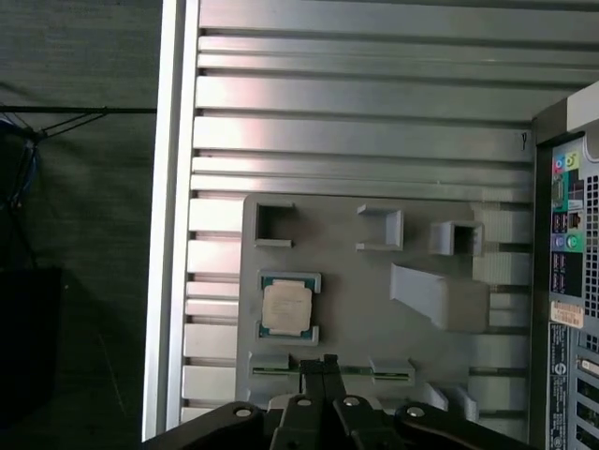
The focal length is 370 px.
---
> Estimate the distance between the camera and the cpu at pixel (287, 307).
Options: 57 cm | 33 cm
33 cm
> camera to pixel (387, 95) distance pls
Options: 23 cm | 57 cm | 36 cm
36 cm
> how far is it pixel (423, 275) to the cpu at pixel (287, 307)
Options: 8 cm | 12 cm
12 cm
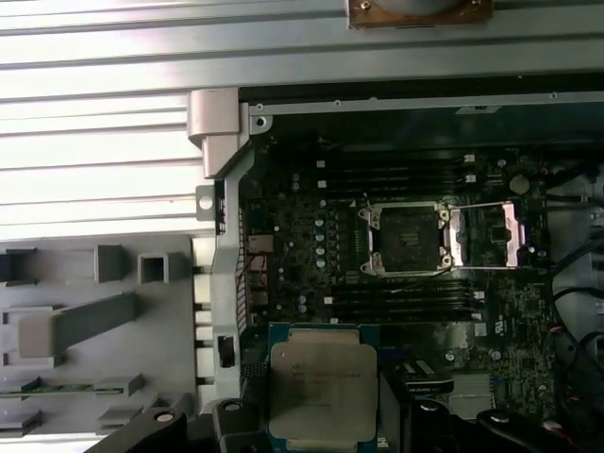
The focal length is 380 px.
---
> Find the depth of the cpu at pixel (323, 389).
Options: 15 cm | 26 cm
15 cm
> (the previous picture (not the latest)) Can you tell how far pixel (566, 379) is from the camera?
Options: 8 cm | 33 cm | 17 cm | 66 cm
33 cm
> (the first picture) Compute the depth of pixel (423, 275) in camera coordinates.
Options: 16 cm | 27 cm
27 cm
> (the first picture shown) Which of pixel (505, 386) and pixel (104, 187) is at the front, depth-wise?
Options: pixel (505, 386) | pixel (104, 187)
pixel (505, 386)
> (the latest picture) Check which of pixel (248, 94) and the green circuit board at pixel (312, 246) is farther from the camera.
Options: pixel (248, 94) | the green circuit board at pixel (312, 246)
the green circuit board at pixel (312, 246)
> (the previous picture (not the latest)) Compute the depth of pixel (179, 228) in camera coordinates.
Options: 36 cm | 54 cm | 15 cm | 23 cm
36 cm
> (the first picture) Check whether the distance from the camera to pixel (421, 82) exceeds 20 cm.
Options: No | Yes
Yes
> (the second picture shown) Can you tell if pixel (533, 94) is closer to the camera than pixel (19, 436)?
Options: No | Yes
Yes
